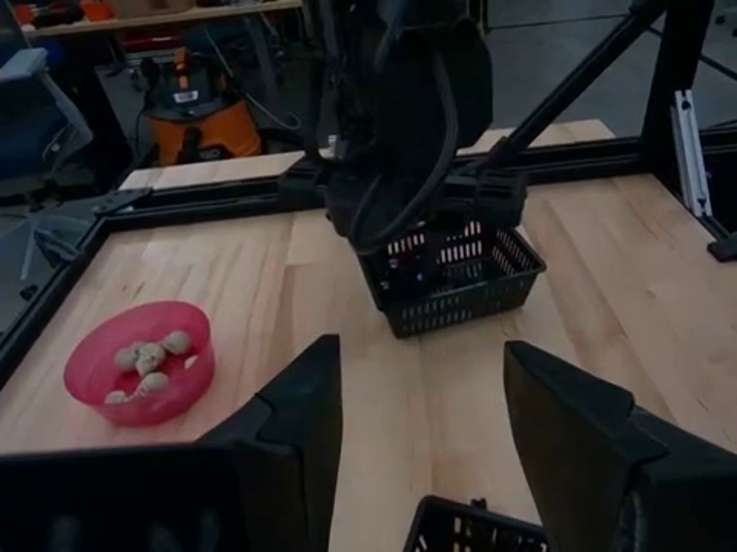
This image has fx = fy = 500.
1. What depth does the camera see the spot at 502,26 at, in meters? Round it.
4.14 m.
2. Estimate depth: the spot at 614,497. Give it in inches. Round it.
3 in.
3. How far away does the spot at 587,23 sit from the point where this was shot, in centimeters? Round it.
401 cm.
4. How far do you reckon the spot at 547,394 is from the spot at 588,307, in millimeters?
413 mm.
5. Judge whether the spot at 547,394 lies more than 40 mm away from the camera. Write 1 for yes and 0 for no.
1
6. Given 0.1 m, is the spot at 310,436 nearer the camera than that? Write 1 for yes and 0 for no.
1
